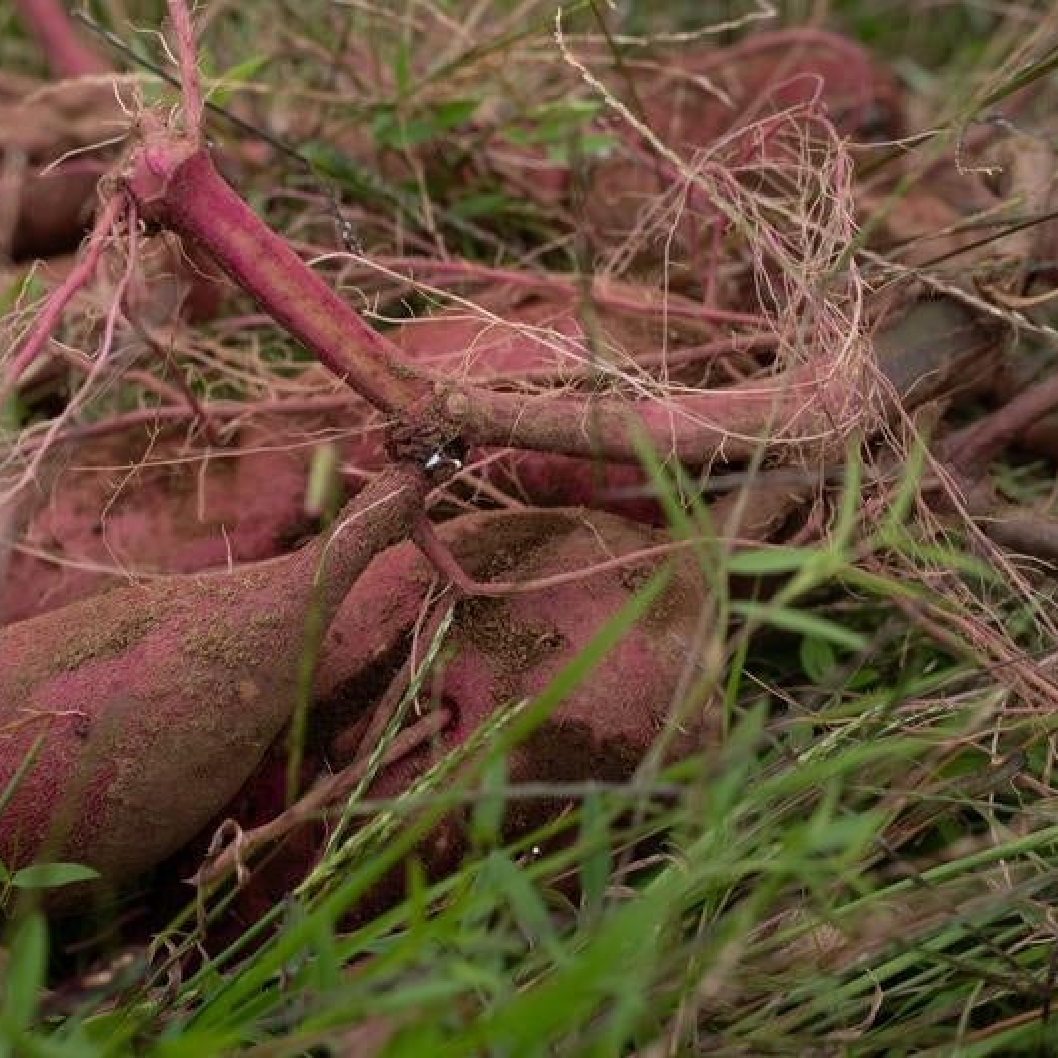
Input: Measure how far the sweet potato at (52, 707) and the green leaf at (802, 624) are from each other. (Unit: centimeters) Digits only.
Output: 17
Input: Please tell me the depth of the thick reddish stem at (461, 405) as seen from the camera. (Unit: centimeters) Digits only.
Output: 48
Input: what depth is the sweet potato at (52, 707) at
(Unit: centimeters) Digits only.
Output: 49
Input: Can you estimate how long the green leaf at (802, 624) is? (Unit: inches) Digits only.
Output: 1
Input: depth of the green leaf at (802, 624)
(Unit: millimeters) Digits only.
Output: 419
